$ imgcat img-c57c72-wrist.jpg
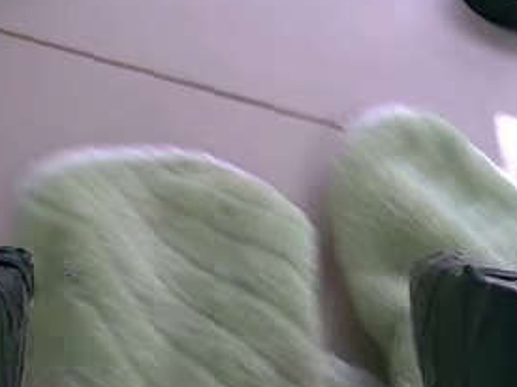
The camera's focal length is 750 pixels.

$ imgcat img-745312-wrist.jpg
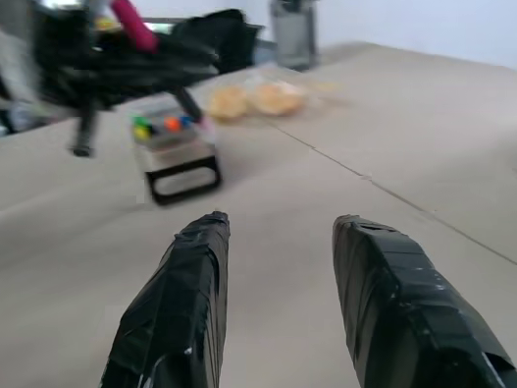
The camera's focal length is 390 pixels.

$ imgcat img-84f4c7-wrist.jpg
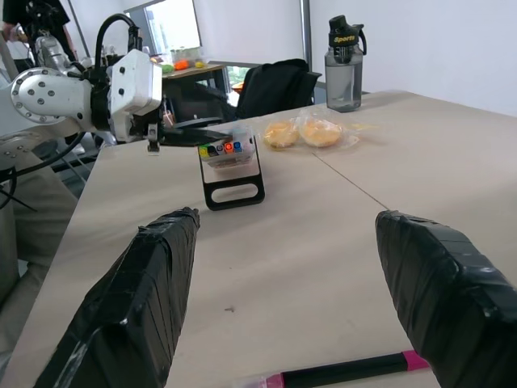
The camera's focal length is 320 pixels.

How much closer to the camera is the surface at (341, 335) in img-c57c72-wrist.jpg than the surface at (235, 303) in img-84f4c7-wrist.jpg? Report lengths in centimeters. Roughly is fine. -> 6 centimetres
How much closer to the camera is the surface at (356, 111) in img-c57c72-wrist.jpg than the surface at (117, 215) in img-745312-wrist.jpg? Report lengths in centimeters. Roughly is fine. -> 11 centimetres
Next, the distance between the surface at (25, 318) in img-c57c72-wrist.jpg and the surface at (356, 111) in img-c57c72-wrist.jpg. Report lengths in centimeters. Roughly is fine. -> 18 centimetres
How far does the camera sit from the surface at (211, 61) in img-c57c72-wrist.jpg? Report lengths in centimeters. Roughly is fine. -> 27 centimetres
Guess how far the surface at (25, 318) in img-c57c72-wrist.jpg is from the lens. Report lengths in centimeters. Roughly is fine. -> 10 centimetres
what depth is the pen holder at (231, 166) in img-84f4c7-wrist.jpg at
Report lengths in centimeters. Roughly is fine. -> 40 centimetres
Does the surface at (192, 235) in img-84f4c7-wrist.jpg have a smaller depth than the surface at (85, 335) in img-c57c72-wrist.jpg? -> Yes
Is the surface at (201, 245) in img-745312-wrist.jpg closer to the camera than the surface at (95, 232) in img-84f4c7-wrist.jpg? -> Yes
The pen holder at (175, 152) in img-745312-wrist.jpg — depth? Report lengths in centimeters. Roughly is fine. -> 38 centimetres
